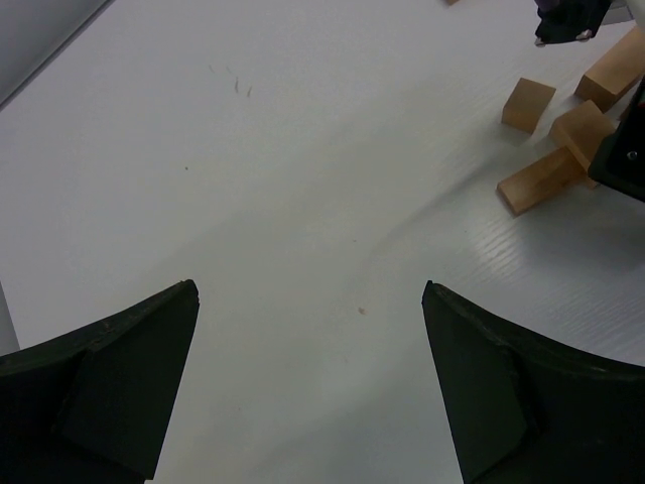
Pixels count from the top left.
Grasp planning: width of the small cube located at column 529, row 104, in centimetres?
2.4 cm or so.
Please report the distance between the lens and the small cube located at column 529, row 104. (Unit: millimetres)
264 mm, roughly.
